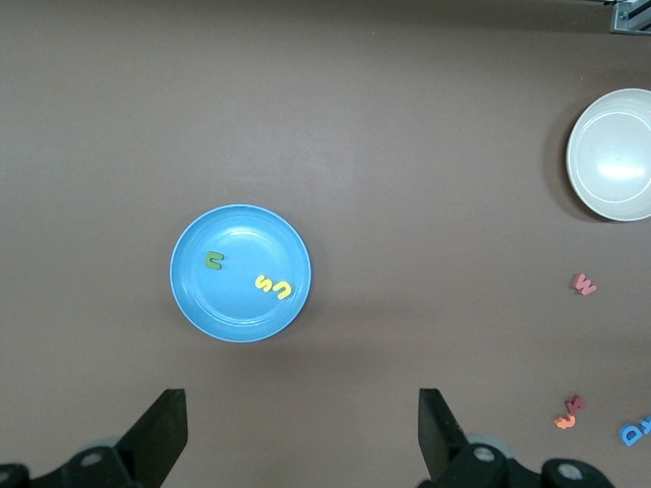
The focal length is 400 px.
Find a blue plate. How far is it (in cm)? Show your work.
Position in the image: (240, 271)
Endpoints: (170, 273), (310, 273)
Size in pixels = 310 − 170 = 140 px
Real size ≈ 19.8 cm
Depth = focal length × real size / size in pixels = 400 × 19.8 / 140 = 56.6 cm
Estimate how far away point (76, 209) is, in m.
0.557
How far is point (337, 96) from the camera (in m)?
0.574
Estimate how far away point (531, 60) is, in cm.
59.2
